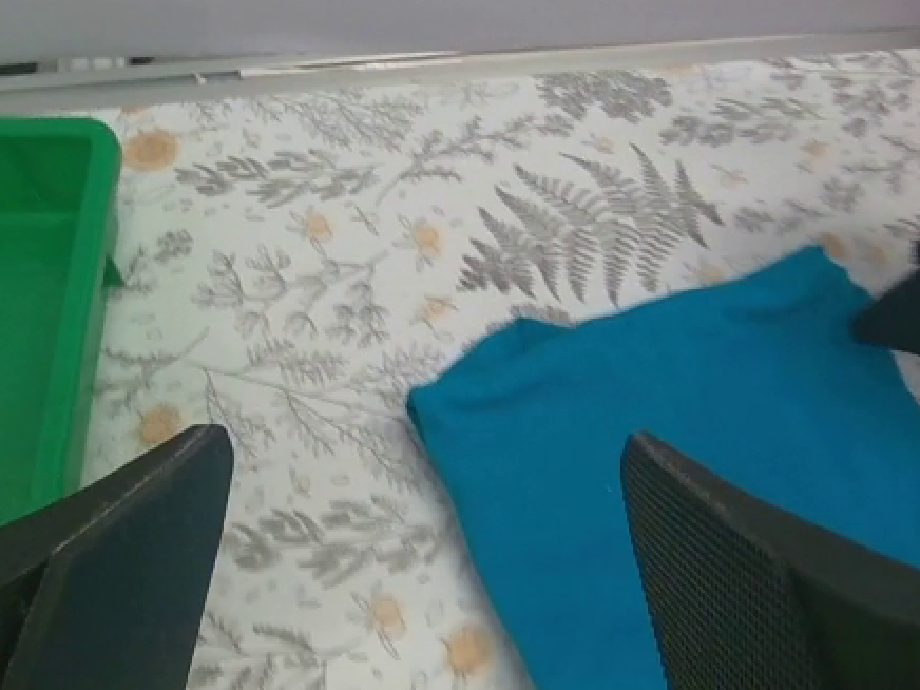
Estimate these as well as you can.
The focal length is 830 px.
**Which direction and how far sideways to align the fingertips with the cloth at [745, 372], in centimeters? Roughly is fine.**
Approximately 16 cm right.

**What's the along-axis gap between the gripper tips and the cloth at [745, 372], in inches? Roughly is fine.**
7 in ahead.

